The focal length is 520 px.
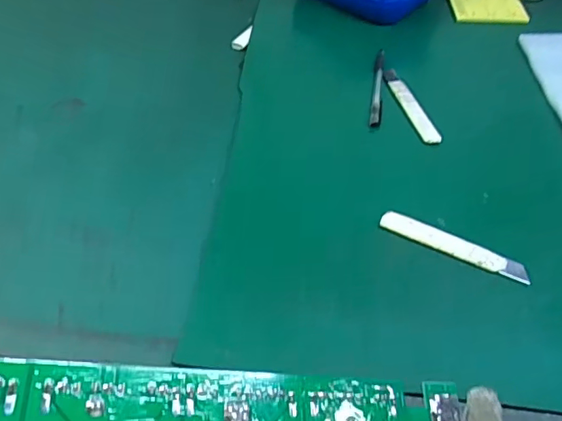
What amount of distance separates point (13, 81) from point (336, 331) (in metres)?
0.50

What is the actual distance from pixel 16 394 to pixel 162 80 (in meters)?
0.53

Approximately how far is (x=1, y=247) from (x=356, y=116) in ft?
1.33

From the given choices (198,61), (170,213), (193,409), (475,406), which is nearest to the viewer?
(193,409)

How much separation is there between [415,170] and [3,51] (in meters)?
0.55

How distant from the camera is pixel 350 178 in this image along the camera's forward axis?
22.01 inches

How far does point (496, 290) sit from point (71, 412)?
1.280 ft

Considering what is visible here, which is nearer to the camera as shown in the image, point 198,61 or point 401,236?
point 401,236

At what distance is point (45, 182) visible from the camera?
54.4 centimetres

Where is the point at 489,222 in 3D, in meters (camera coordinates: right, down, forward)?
(0.213, 0.012, 0.527)

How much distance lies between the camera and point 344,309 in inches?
18.18

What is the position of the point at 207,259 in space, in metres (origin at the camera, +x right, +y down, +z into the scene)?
(-0.068, 0.045, 0.477)

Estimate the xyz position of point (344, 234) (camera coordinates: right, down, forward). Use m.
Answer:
(0.064, 0.024, 0.515)

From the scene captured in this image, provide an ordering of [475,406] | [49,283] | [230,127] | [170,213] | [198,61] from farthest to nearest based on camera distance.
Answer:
[198,61] > [230,127] > [170,213] > [49,283] > [475,406]

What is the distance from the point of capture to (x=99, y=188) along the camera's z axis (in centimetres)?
53.8

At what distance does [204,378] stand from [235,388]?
0.051 ft

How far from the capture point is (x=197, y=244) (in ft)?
1.60

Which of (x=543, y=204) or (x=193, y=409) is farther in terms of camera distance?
(x=543, y=204)

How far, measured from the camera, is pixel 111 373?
20.8 centimetres

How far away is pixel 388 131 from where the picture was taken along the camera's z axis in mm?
602

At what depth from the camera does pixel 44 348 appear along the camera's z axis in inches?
16.57

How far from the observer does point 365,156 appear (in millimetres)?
579
